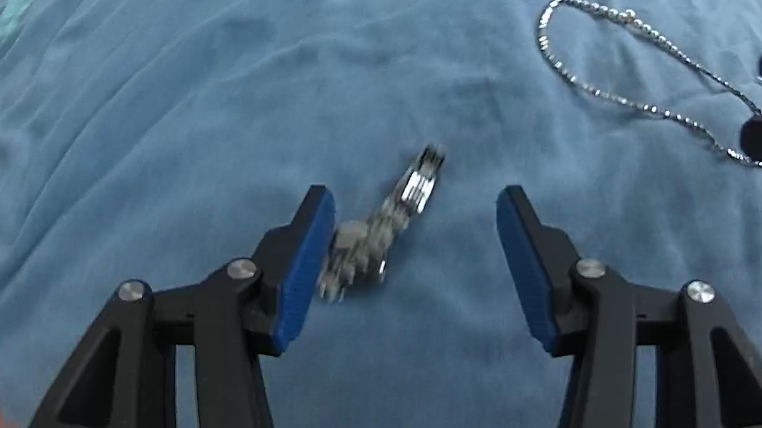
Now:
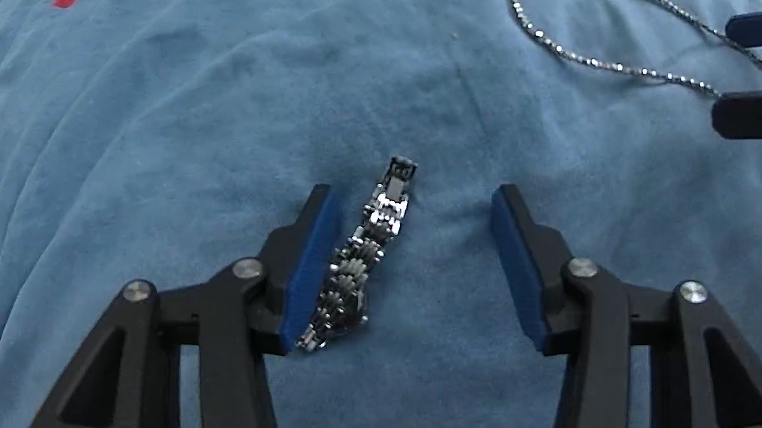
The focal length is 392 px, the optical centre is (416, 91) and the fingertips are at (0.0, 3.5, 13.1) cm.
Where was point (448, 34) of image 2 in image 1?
[483, 53]
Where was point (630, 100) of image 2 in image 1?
[630, 129]
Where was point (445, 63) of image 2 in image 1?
[478, 76]
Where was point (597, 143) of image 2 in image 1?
[596, 160]
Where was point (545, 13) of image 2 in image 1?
[566, 48]
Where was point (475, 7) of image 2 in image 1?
[508, 35]
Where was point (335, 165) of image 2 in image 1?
[377, 145]
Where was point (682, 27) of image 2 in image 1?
[687, 74]
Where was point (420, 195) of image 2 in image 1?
[445, 180]
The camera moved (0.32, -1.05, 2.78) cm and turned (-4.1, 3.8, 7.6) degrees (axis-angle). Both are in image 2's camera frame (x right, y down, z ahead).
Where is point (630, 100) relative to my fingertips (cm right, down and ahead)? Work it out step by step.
In image 1: (630, 129)
Lens distortion: too large to triangulate
Depth by eye ≈ 13.7 cm
Right of the camera ≈ 8.4 cm
Down from the camera ≈ 0.3 cm
From the fingertips = (right, down, depth) - fingertips = (8.4, 0.3, 13.7) - (0.0, 3.5, 13.1) = (8.4, -3.2, 0.6) cm
If I closed now, would that point be between the fingertips? no
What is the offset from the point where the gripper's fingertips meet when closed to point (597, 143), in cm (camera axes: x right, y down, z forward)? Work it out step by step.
In image 1: (596, 160)
Lens distortion: large, but it mostly cancels out here
With the camera's turn undone = (596, 160) rotated by (4.1, -3.8, -7.6) degrees = (570, 108)
Parallax in y = 108 - 143 = -35 px
Pixels from centre = 108 - 91 = 17 px
Depth = (focal length × move down - pixels from centre × move ahead) / parallax = (392 × (-1.05) - 17 × 2.78) / (-35) = (-411.6 - 47.26) / (-35) = -458.86 / (-35) = 13.1 cm
Right of the camera ≈ 6.6 cm
Down from the camera ≈ 1.9 cm
From the fingertips = (right, down, depth) - fingertips = (6.6, 1.9, 13.1) - (0.0, 3.5, 13.1) = (6.6, -1.6, 0.0) cm
If I closed now, would that point be between the fingertips? no
